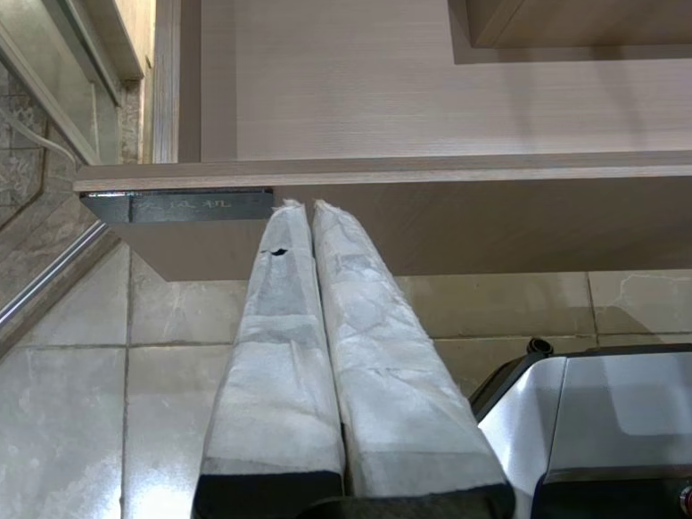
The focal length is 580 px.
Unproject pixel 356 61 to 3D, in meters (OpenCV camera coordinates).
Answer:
(0.007, -0.169, 0.501)

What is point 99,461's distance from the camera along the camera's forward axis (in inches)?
24.02

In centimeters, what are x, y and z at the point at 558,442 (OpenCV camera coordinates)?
(15.5, 13.7, 46.6)

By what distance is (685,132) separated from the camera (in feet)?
1.726

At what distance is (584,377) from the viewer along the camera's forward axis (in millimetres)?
478

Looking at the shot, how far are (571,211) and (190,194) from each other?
205mm

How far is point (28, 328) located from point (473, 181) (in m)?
0.558

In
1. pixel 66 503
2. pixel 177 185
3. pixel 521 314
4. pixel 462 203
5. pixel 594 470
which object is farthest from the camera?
pixel 521 314

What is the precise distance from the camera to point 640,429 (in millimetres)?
478

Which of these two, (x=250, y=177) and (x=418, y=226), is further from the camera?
(x=418, y=226)

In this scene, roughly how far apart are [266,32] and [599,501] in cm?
45.2

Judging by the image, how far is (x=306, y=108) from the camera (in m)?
0.488

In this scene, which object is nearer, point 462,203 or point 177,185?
point 177,185

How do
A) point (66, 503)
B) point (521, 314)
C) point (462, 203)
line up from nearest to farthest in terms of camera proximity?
point (462, 203) → point (66, 503) → point (521, 314)

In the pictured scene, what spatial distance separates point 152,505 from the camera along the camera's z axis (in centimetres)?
60.9

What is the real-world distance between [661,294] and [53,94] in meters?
0.707

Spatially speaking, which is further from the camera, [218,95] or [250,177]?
[218,95]

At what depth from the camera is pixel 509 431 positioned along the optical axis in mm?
463

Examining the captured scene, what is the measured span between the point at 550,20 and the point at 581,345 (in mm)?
388

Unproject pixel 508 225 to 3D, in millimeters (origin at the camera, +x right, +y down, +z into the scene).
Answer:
(91, -20, 354)

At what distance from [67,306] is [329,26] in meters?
0.426

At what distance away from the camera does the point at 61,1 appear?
1.589 ft

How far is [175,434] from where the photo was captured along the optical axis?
63.0cm
